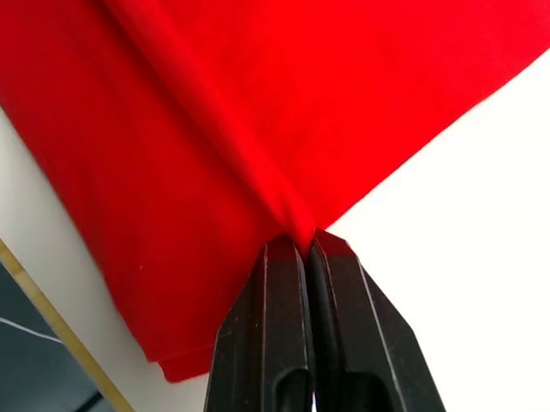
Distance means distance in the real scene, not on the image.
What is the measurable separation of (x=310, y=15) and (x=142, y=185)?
0.070 m

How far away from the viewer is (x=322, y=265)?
0.242 feet

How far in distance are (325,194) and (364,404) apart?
2.39 inches

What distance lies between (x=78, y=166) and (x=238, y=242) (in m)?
0.050

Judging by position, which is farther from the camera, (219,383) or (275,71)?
(275,71)

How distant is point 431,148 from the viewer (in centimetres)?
12.9

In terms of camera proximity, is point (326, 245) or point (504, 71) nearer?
point (326, 245)

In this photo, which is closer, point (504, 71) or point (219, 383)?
point (219, 383)

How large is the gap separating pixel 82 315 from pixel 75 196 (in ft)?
0.107

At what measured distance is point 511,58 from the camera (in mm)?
126

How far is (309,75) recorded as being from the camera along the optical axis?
0.364 ft

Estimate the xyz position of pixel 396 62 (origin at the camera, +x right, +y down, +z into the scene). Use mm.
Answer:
(39, -45, 117)

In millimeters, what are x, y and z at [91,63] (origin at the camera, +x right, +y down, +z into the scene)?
(-52, -40, 106)

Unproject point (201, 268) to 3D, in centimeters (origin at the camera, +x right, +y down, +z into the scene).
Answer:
(-2.0, 1.7, 10.0)

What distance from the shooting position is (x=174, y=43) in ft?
0.333

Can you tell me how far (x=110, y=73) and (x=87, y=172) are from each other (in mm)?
29

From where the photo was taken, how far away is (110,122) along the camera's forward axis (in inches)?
4.12

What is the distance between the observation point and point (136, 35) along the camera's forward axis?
4.00 inches

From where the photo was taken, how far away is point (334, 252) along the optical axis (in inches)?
3.02

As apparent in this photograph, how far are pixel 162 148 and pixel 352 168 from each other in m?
0.055

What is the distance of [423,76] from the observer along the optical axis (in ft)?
0.390
